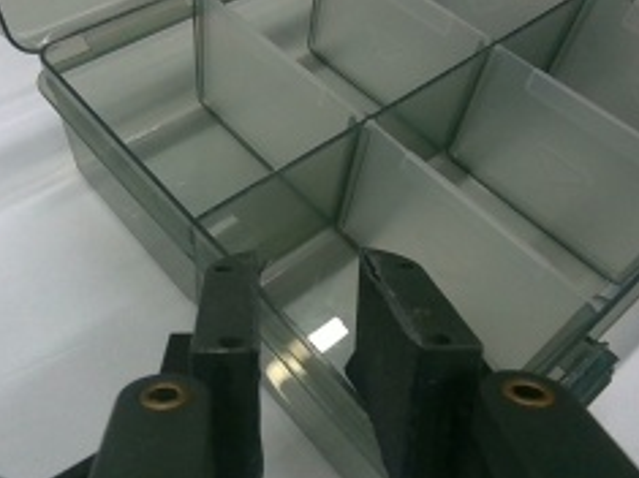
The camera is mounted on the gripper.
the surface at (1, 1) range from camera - 12.8 centimeters.
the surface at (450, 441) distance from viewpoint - 7.5 centimeters.
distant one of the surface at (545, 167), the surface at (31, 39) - The surface at (545, 167).
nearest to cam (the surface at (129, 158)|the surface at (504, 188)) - The surface at (129, 158).
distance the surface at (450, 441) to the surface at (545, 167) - 11.2 centimeters.
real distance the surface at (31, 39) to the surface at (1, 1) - 1.2 centimeters.
